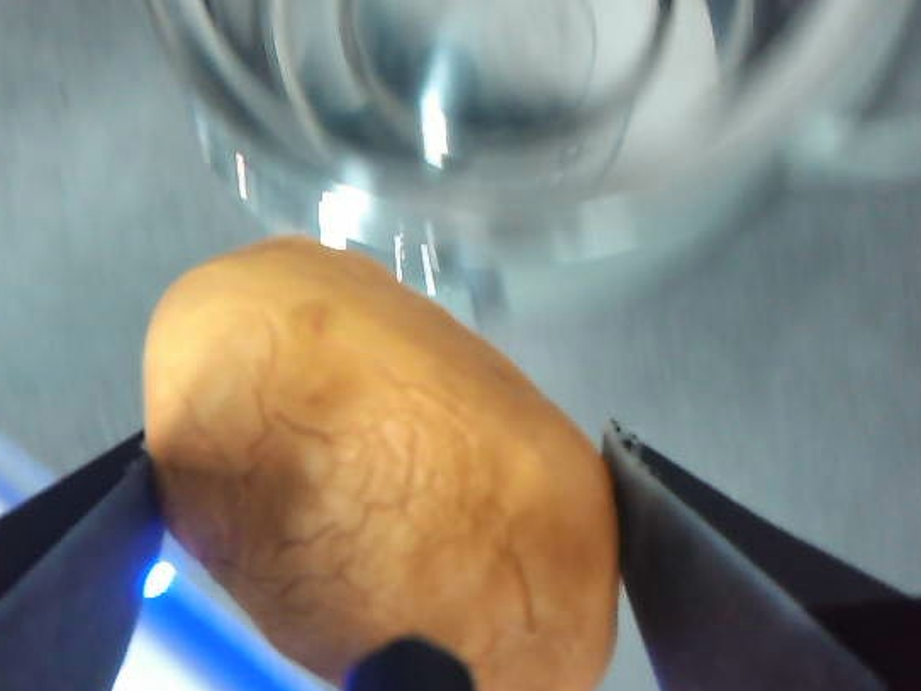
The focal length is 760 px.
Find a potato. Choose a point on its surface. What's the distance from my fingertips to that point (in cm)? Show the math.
Where the fingertips would meet: at (399, 443), depth ~ 13.4 cm
Potato: at (365, 472), depth ~ 9.7 cm
Ahead = object depth - fingertip depth = 9.7 - 13.4 = -3.7 cm
Right of the fingertips ~ -0.4 cm
Down from the fingertips ~ -0.3 cm
Straight-line distance = sqrt(ahead**2 + right**2 + down**2) = sqrt((-3.7)**2 + (-0.4)**2 + (-0.3)**2) = 3.7 cm
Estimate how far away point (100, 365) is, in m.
0.365
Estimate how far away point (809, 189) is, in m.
0.331
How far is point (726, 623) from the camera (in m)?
0.093
